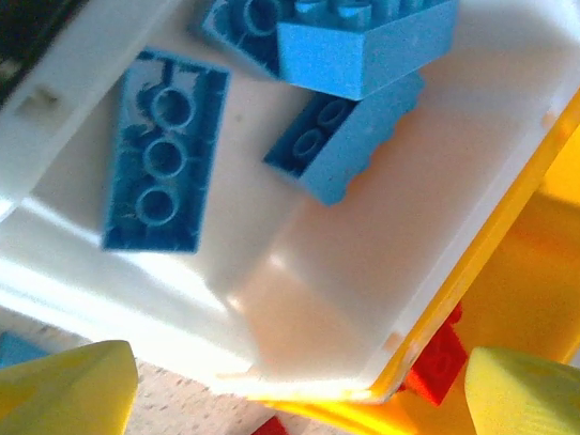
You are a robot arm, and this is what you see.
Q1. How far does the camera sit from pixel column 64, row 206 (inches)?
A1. 5.6

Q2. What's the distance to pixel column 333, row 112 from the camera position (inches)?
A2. 6.5

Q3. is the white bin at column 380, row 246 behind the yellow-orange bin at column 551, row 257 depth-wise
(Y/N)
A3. N.

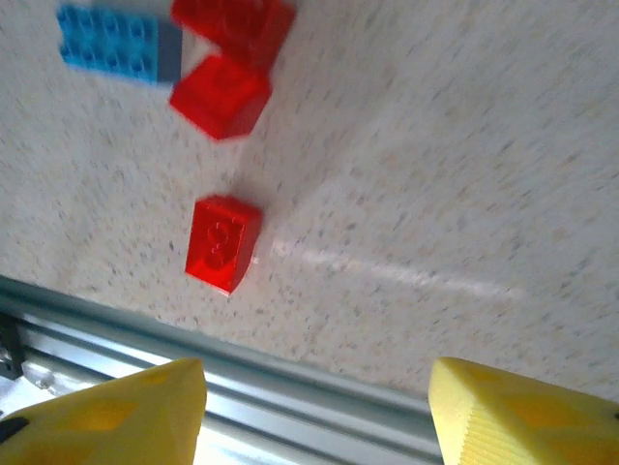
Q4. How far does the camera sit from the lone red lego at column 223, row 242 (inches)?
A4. 8.1

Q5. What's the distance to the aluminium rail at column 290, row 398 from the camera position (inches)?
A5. 10.2

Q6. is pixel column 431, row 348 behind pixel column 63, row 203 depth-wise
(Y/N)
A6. N.

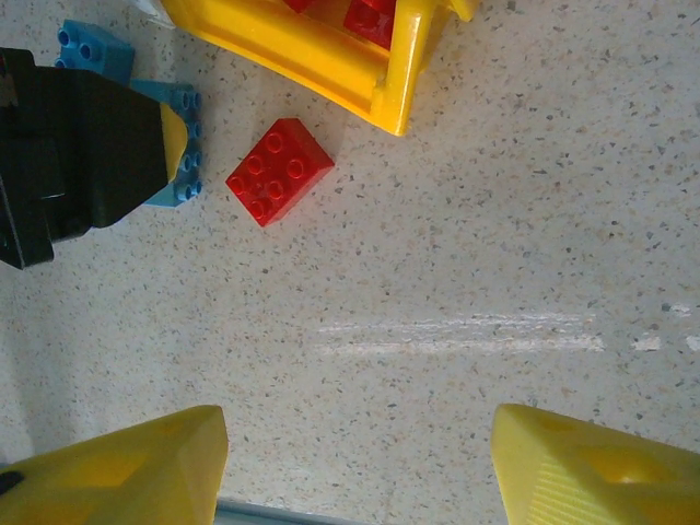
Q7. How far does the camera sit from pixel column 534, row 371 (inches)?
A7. 8.5

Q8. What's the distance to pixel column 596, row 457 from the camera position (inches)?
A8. 2.8

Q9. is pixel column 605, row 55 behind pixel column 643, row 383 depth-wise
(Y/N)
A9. N.

